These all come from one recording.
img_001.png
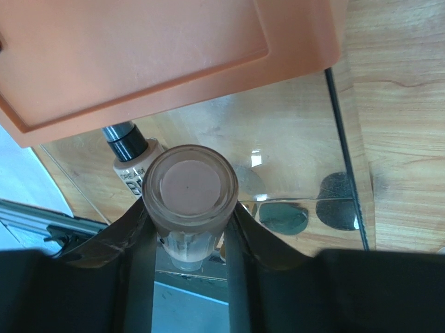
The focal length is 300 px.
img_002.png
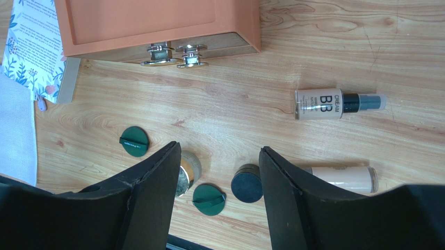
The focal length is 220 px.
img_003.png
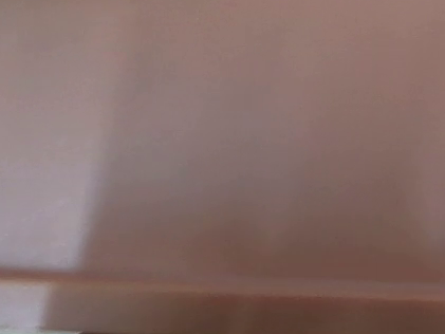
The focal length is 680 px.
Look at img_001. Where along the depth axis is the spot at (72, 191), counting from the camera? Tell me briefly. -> Approximately 47.8 cm.
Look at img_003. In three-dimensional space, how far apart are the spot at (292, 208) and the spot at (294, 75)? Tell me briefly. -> My estimate is 2.0 cm.
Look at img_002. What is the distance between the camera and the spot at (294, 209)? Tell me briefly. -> 7.6 cm, roughly.
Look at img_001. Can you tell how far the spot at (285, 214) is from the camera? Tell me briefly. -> Around 33.4 cm.
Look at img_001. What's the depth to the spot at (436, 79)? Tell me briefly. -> Estimated at 20.9 cm.
